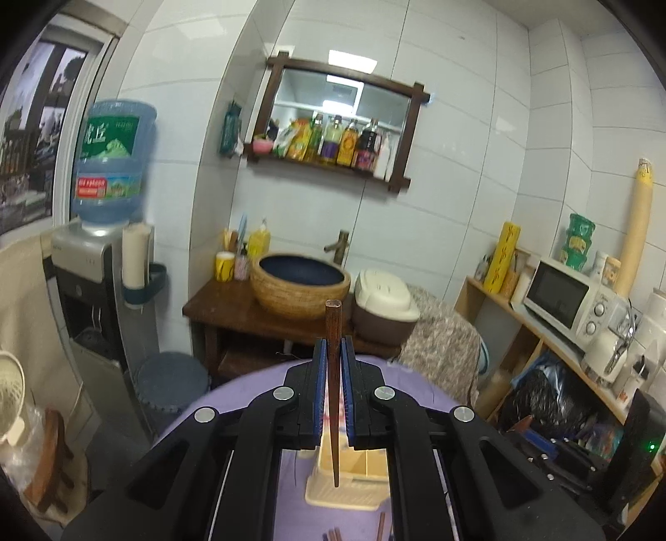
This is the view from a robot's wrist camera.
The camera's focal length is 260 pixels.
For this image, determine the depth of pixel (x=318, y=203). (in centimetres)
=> 112.6 centimetres, roughly.
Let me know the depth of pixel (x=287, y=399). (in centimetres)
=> Around 7.5 centimetres.
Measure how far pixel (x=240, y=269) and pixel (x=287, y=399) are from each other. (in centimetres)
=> ~106.0 centimetres
